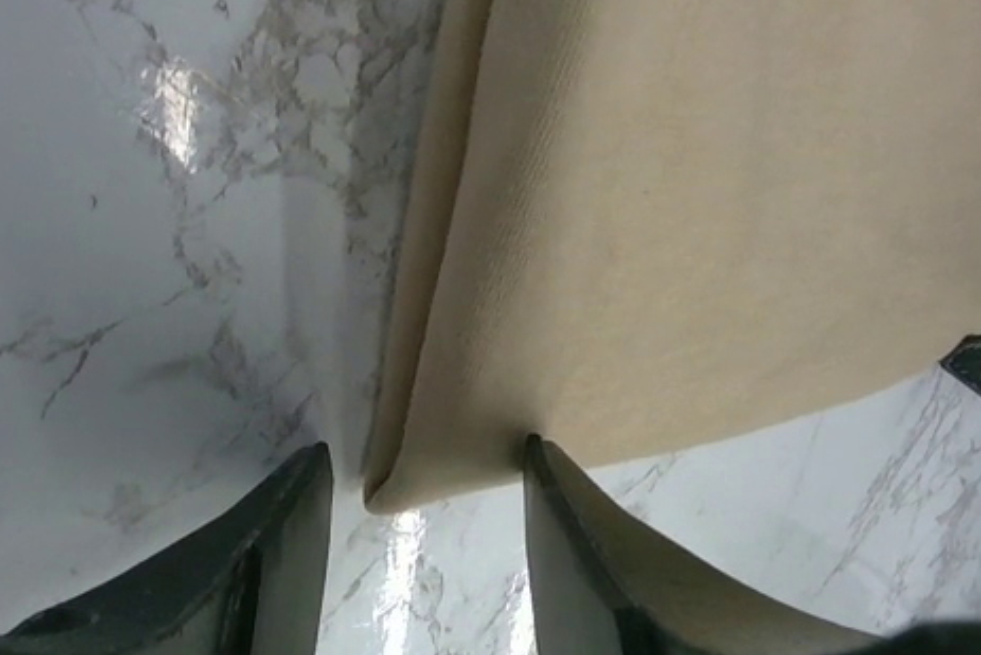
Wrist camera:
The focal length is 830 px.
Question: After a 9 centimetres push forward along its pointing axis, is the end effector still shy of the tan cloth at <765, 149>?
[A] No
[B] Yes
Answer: [A] No

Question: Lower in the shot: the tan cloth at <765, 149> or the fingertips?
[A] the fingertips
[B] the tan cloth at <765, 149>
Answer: [A] the fingertips

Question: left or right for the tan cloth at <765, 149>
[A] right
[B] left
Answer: [A] right

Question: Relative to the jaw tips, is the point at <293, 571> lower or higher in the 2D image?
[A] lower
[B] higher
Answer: [A] lower

